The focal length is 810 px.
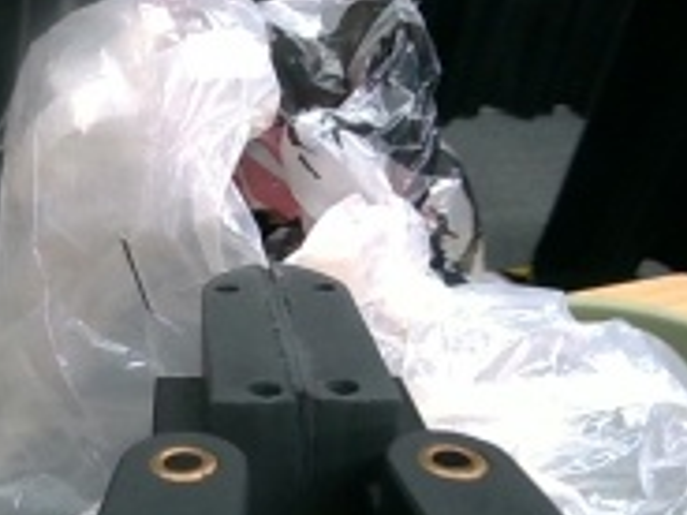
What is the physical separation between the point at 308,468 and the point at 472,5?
2.59 meters

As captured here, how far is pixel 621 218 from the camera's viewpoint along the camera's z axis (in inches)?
68.53

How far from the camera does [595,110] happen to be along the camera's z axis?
1785 millimetres

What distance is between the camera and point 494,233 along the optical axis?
2.19m

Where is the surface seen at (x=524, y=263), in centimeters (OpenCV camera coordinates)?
(42.5, 1.7, 209.0)

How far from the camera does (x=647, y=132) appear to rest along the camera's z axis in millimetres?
1663

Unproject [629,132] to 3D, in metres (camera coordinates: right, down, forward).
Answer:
(0.537, -0.239, 1.707)

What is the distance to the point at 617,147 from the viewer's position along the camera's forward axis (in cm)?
173.5

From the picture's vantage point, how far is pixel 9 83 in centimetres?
190.5

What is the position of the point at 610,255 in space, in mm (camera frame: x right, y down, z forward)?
(527, -1, 1775)

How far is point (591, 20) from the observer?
2770 millimetres

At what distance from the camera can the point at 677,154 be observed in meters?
1.62

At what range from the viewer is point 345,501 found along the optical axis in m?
0.08
